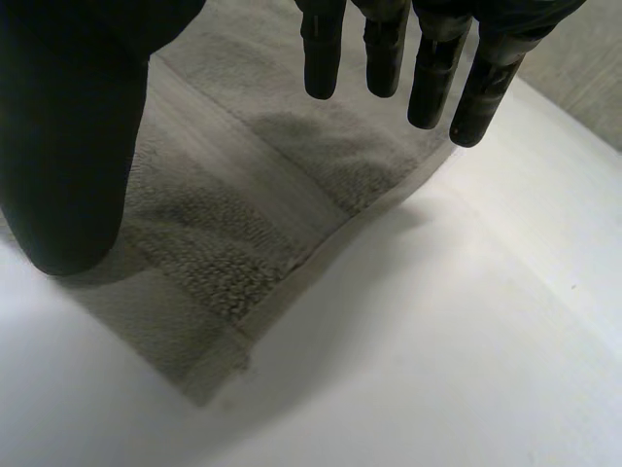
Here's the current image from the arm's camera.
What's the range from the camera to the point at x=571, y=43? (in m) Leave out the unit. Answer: 0.619
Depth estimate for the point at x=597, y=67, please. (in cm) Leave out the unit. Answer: 59.9
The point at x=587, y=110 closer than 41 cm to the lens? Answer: Nope
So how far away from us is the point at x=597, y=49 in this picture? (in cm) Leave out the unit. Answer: 59.6
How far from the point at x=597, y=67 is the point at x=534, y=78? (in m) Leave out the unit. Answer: 0.091
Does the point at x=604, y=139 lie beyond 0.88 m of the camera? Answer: Nope
